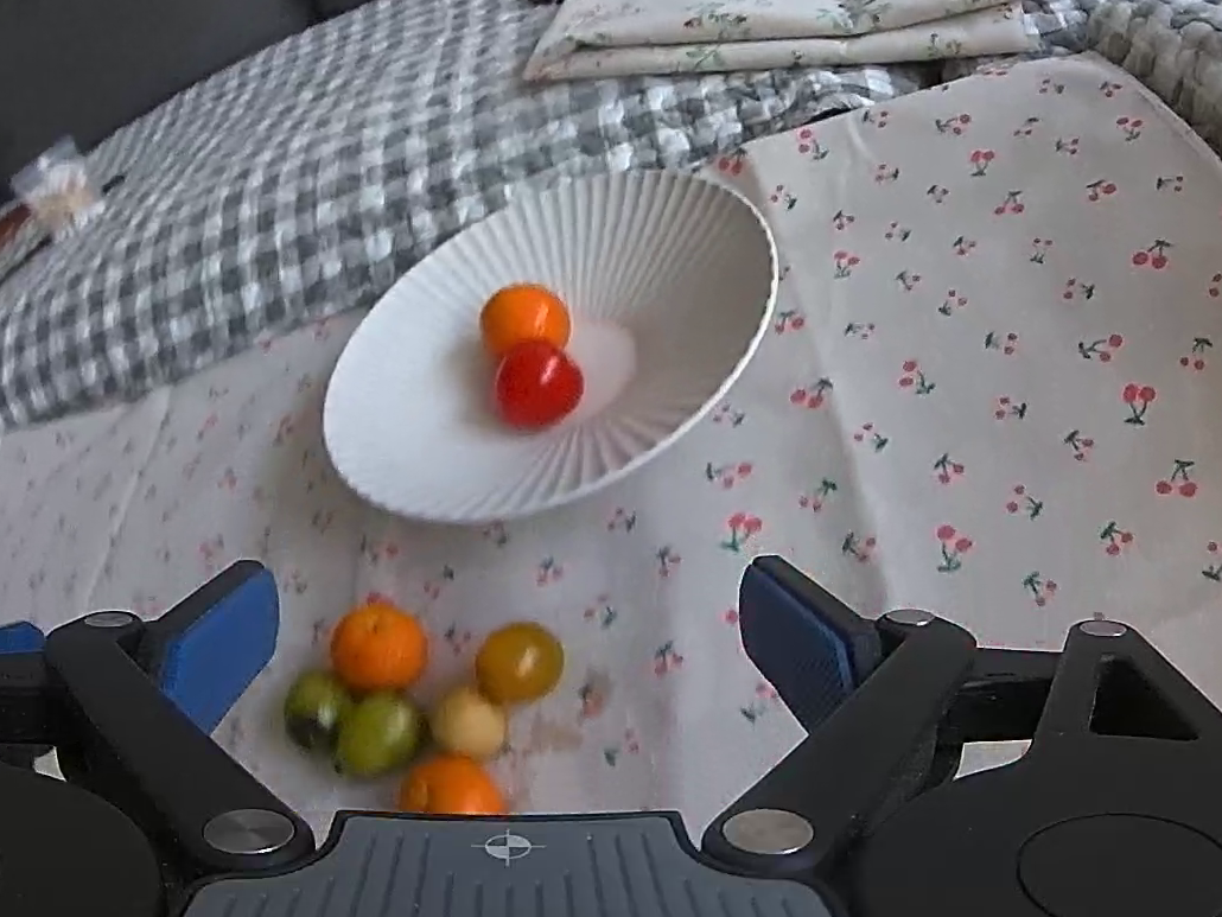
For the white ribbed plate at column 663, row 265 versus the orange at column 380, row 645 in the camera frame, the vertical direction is up.
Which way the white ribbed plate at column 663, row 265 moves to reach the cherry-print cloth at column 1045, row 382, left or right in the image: right.
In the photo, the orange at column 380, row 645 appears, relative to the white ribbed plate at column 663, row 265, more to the left.
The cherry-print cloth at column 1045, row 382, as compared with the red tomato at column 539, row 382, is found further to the right in the image.
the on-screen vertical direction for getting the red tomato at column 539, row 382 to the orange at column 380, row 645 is down
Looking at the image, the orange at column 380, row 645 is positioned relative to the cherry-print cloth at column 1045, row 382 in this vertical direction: down.
